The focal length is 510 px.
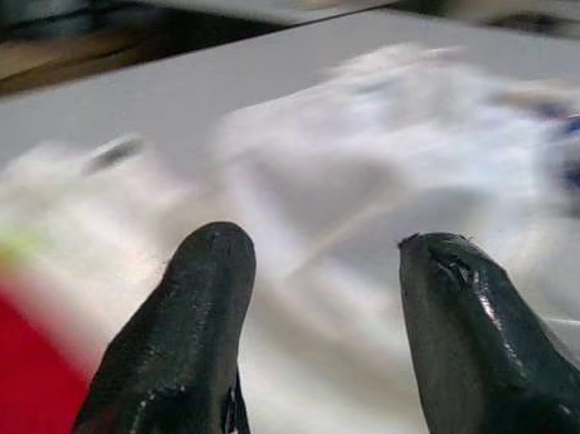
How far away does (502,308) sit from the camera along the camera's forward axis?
0.069 meters

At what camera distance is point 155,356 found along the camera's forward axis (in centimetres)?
6.1

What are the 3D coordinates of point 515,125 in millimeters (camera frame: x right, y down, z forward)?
(206, -84, 468)

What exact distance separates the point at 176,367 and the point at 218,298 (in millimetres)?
13

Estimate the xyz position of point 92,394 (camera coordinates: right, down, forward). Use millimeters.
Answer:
(-24, 21, 61)

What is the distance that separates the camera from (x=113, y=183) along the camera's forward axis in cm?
42.4

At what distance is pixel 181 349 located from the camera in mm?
62

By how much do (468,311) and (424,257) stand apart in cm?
1.6

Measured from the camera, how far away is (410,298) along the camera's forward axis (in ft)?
0.314

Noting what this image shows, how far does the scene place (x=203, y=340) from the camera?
0.064 meters

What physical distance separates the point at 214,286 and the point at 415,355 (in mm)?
42

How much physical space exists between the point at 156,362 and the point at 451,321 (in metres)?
0.040

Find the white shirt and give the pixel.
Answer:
[403,161]

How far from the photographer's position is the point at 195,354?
0.062m

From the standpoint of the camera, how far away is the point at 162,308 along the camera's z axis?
68mm
